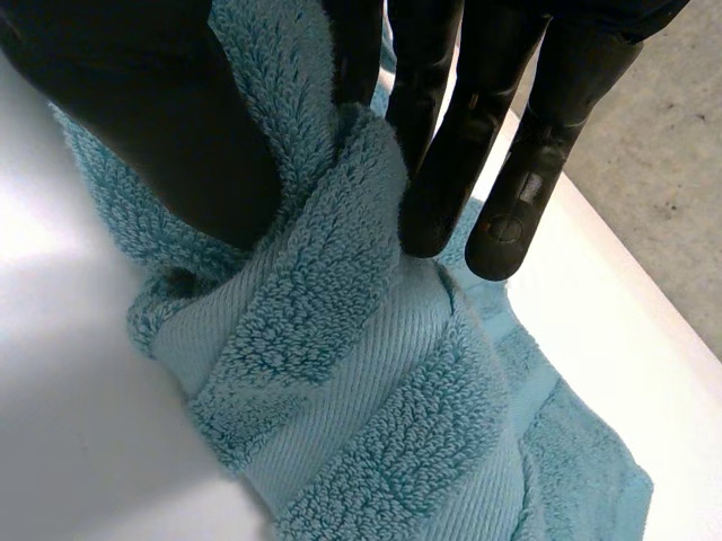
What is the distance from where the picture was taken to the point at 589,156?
2.164ft

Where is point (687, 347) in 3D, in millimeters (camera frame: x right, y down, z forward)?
(409, 100, 544)

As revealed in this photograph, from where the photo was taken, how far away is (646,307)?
0.546 m

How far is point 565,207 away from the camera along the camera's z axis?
587 millimetres

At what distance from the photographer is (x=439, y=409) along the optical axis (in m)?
0.116

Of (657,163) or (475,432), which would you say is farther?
(657,163)

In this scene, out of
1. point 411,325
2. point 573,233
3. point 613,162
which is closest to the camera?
point 411,325

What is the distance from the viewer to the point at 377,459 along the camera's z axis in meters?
0.120

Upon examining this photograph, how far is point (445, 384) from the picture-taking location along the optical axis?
11.6 centimetres

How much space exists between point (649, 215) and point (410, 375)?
0.649 m

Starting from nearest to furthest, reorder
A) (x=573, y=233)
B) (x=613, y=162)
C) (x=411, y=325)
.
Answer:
(x=411, y=325)
(x=573, y=233)
(x=613, y=162)

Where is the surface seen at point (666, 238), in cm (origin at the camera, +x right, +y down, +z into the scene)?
(42.8, -4.0, 61.0)

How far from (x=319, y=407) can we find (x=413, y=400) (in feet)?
0.084

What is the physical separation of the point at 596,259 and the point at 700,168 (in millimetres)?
205

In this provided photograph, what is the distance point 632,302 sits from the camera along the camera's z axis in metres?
0.524

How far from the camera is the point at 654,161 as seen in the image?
0.608 metres

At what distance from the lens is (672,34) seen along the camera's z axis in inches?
22.73

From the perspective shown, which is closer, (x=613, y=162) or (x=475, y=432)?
(x=475, y=432)

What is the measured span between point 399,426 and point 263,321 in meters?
0.046

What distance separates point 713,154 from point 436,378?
2.140 feet

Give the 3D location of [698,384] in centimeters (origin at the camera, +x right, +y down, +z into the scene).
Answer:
(38.6, 13.3, 49.7)

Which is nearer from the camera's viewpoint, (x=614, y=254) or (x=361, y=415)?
(x=361, y=415)

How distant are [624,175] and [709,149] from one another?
3.86 inches
